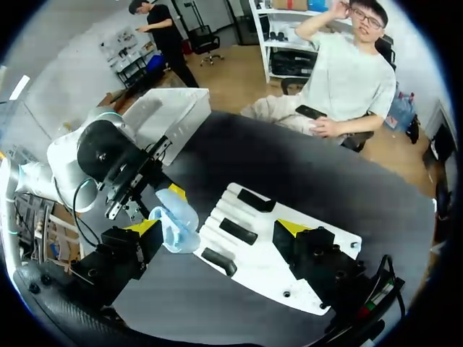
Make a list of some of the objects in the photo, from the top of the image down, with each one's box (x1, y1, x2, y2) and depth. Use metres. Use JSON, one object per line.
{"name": "white shelf", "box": [264, 40, 318, 53], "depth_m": 1.204}
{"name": "white plastic bin", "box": [124, 88, 211, 166], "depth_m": 0.509}
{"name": "white plastic board", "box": [195, 183, 362, 315], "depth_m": 0.210}

